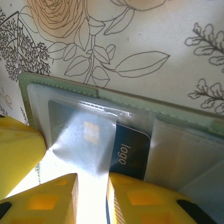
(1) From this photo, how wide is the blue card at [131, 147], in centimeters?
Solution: 1.6 centimeters.
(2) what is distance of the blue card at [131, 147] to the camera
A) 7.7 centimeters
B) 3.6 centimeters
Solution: A) 7.7 centimeters
